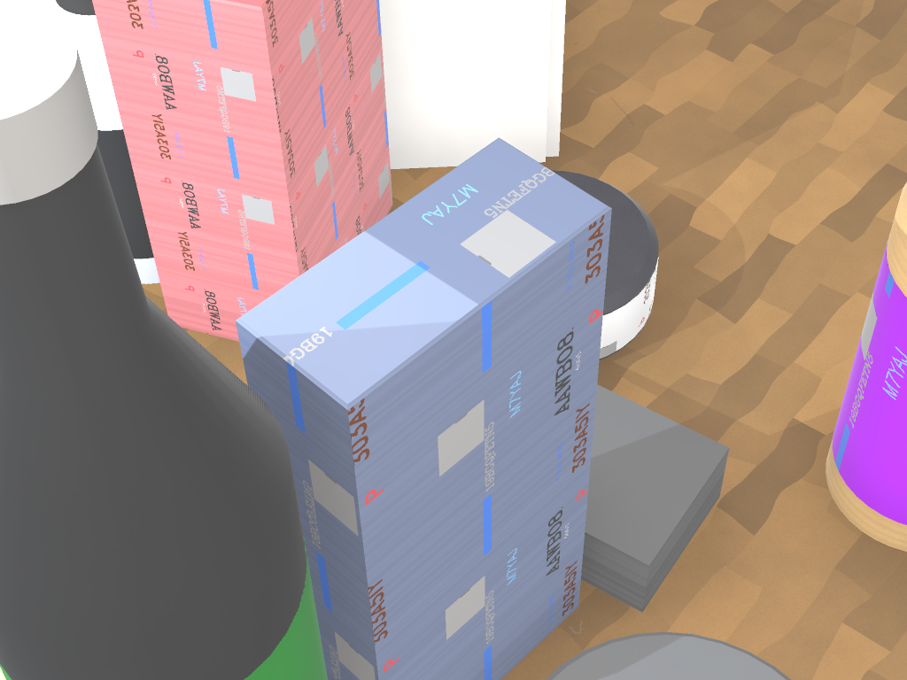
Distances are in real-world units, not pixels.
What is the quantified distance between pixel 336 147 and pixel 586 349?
0.625ft

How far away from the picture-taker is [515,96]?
641 millimetres

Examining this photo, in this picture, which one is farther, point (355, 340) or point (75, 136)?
point (355, 340)

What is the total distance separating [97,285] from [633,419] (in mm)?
301

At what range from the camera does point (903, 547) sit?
529mm

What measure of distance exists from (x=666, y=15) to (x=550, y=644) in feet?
1.18

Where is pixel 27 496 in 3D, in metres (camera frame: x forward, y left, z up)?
(0.288, 0.082, -0.030)

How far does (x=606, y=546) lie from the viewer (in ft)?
1.64

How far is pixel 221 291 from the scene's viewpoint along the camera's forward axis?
580mm

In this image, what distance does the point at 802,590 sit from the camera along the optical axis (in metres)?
0.52

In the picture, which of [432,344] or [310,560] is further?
[310,560]

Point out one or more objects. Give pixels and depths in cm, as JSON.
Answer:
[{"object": "box", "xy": [443, 419], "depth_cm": 36.9}]

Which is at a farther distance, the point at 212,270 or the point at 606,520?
the point at 212,270

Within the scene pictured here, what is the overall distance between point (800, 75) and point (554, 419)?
0.35 m

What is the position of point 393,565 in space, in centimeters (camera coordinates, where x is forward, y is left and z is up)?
(39.2, 1.6, -5.9)

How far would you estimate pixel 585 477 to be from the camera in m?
0.46

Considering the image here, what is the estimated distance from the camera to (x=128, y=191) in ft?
1.92

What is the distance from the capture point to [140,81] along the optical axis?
0.51 metres
